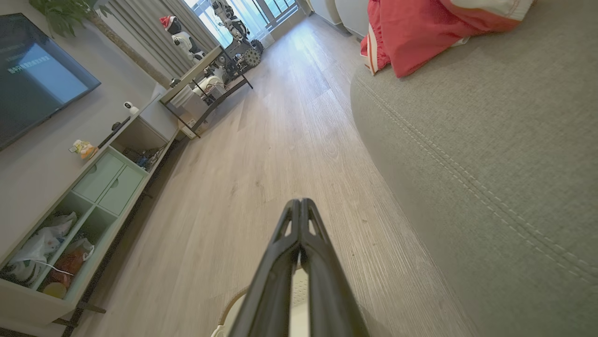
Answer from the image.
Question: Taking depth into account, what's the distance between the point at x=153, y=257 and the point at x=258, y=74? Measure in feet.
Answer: approx 7 ft

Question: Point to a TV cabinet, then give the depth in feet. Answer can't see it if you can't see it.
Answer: x=93, y=187, 5 ft

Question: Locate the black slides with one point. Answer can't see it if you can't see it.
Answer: can't see it

